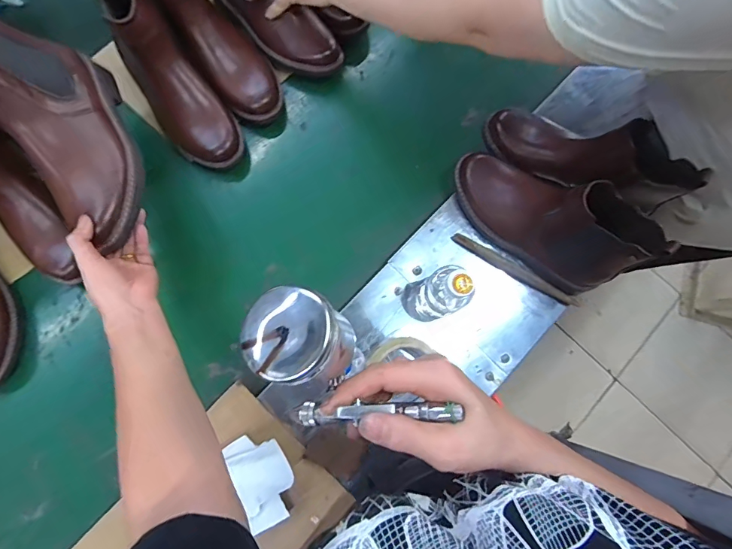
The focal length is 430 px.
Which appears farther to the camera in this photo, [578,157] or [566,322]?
[566,322]

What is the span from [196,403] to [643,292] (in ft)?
4.59

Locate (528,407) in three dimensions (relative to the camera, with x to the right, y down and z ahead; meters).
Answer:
(0.561, 0.461, 1.484)

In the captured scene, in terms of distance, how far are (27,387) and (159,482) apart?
35.0 centimetres

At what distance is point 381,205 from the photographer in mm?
655

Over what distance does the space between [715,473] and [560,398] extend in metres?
0.46

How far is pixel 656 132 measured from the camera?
65.1 cm

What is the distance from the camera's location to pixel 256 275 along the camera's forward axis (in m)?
0.64

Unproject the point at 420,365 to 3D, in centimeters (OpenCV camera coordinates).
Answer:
(3.8, 6.2, 29.5)

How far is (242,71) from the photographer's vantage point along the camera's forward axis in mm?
644

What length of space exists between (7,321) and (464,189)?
2.157 ft

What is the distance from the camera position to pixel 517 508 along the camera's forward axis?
0.864ft

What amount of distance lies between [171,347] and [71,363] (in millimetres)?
236

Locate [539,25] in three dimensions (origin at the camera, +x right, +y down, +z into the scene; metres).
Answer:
(0.169, -0.244, 0.421)

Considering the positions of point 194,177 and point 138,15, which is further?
point 194,177

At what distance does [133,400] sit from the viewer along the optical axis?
0.41m

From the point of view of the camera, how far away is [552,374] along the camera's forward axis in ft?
4.62

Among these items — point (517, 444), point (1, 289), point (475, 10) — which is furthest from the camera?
point (1, 289)

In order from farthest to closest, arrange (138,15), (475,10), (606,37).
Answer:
(138,15), (475,10), (606,37)

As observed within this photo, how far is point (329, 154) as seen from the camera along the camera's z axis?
64.9 centimetres

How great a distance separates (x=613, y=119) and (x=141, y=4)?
69.7 centimetres

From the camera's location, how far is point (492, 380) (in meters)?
0.59

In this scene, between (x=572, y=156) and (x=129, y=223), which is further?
(x=572, y=156)
